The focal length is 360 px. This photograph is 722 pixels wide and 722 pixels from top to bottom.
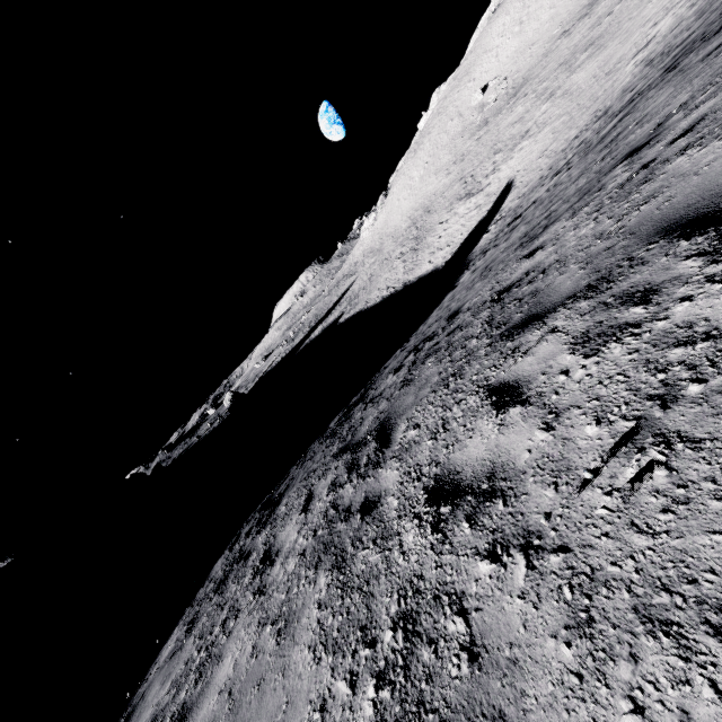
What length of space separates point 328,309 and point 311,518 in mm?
74137

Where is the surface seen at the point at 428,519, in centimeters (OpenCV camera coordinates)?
(56, 131, 299)

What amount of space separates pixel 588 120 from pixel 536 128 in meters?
13.7

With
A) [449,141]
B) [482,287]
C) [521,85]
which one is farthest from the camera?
[449,141]

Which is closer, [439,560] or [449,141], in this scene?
[439,560]

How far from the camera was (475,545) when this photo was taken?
236 cm

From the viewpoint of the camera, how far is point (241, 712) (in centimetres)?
312

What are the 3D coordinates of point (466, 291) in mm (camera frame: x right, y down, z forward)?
(3079, -2025, 10539)

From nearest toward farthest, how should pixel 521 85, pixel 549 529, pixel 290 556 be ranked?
pixel 549 529 < pixel 290 556 < pixel 521 85

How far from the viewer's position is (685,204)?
3.07 metres

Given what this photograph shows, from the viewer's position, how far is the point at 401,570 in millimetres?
2838

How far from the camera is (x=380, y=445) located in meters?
5.14

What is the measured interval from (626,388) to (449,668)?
1.88m

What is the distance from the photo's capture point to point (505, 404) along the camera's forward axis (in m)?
3.18

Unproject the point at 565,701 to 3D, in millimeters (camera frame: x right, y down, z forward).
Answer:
(806, 1339, 1421)

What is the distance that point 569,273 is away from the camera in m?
4.13

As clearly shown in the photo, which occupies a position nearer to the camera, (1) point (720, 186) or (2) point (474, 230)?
(1) point (720, 186)

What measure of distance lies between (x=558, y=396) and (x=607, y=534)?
3.73 feet

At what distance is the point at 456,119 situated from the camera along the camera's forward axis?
202ft

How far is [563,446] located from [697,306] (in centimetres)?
114

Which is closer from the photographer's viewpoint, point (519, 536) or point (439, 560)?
point (519, 536)

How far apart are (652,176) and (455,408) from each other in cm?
356

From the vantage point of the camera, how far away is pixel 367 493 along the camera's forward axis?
437 cm
